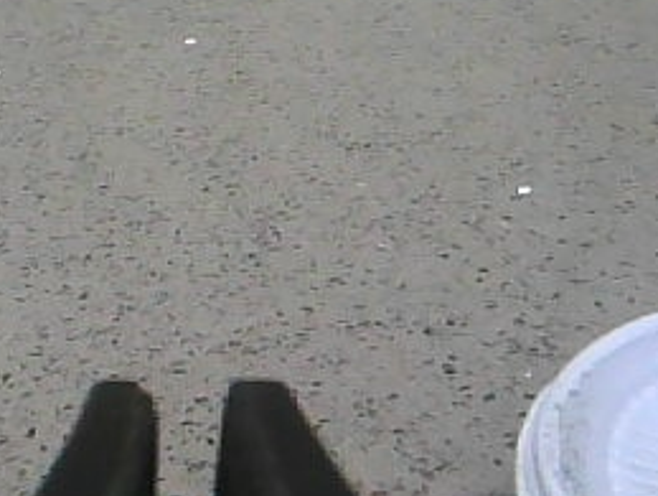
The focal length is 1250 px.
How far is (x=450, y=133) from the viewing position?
1.201 ft

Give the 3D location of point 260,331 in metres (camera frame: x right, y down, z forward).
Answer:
(-0.016, 0.019, 0.287)

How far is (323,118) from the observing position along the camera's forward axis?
1.252 feet

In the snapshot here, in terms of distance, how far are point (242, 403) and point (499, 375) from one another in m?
0.17

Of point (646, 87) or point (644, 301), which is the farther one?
point (646, 87)

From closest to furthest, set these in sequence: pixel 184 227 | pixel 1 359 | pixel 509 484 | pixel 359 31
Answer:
pixel 509 484 → pixel 1 359 → pixel 184 227 → pixel 359 31

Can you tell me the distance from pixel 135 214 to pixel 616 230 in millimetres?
124

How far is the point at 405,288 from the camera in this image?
29.7 centimetres

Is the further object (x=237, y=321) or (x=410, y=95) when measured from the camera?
(x=410, y=95)

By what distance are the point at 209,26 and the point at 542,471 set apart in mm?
292

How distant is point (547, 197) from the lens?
33.0 centimetres

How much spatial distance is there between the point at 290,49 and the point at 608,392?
0.779 feet

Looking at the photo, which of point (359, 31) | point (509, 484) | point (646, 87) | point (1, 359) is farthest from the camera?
point (359, 31)

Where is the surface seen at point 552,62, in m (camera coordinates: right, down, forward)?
(0.071, -0.059, 0.404)

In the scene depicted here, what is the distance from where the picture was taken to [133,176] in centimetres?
35.9

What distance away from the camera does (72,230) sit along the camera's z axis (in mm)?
334

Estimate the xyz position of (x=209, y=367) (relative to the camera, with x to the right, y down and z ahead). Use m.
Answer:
(-0.026, 0.026, 0.277)

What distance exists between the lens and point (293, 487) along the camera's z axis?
0.311 feet

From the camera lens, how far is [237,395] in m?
0.11

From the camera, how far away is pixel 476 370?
26.9 centimetres

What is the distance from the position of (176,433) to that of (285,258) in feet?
0.23

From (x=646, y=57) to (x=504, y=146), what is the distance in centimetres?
7.2

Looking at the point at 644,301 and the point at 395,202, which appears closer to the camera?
the point at 644,301
